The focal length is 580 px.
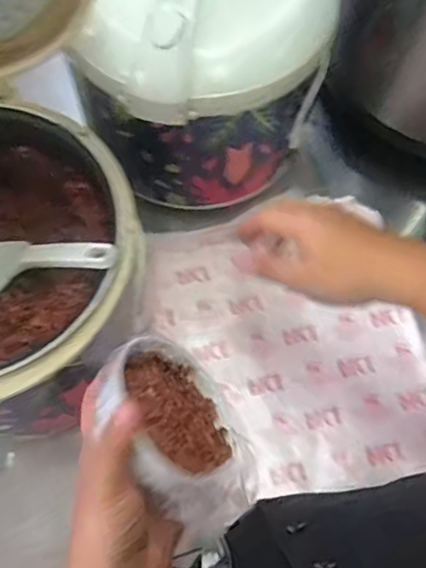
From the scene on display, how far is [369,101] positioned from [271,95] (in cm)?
20.7

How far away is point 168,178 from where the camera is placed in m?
0.574

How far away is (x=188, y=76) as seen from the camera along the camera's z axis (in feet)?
1.485

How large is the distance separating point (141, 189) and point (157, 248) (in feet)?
0.221

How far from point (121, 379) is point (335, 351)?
0.990 ft

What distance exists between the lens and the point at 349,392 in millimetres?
582

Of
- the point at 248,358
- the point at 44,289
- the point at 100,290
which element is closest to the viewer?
the point at 100,290

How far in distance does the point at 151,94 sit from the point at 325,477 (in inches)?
14.76

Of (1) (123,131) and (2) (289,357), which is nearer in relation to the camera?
(1) (123,131)

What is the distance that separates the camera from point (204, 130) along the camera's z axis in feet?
1.641

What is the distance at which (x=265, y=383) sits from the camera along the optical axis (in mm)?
583

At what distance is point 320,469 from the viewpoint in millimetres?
550

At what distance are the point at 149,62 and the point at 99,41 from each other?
49 millimetres

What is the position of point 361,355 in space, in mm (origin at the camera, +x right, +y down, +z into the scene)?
(149, 72, 593)

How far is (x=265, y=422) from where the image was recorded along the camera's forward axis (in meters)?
0.566

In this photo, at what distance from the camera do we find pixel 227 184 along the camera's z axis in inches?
22.84

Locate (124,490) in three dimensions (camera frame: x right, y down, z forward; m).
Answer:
(-0.052, 0.120, 0.342)

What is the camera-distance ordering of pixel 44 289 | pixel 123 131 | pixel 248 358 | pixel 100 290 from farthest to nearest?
pixel 248 358 → pixel 123 131 → pixel 44 289 → pixel 100 290

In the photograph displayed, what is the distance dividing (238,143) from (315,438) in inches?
11.32

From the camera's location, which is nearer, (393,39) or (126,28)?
(126,28)

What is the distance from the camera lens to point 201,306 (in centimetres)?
60.8

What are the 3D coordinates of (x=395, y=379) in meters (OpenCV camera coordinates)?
(0.180, 0.094, 0.585)
